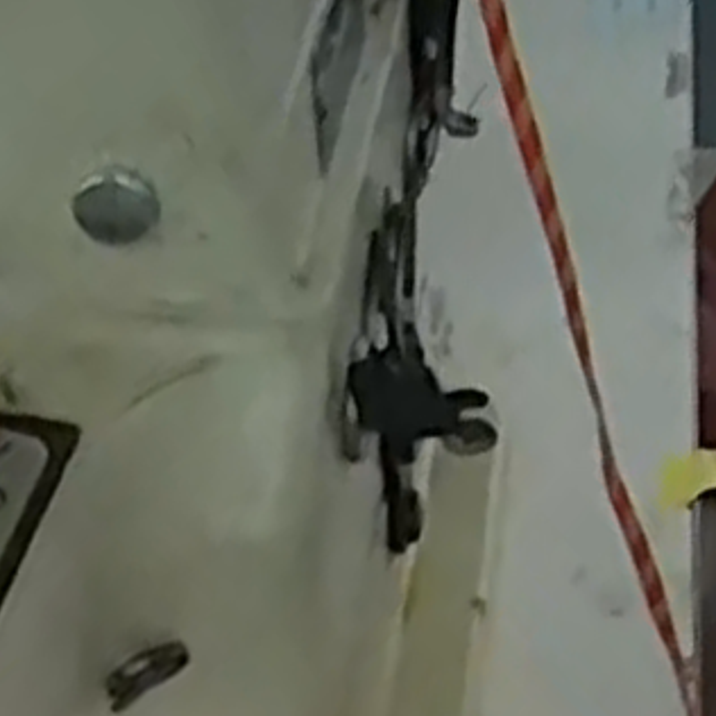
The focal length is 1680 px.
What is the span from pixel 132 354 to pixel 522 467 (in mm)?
201

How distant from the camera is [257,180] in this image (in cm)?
28.6

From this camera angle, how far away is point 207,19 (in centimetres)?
26.9

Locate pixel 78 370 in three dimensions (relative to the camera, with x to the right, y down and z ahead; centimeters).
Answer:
(-4.9, 0.2, 29.5)

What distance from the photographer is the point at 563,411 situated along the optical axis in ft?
1.696

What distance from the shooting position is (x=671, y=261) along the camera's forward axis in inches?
21.50

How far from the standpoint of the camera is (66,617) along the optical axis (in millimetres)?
270

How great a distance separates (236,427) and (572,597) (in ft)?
0.591

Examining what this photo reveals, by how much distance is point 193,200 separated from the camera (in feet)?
0.943

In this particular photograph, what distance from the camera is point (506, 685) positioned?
42.4 cm

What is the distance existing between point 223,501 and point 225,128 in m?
0.068

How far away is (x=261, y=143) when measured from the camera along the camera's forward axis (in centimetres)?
28.7

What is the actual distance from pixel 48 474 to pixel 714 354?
466 mm

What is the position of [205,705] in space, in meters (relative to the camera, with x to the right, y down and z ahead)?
(-0.030, 0.069, 0.340)

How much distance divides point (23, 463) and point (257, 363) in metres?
0.045

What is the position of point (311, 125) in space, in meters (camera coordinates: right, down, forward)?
(-0.009, -0.043, 0.311)

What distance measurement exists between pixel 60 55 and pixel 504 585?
21.5 cm

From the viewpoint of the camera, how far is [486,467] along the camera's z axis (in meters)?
0.473
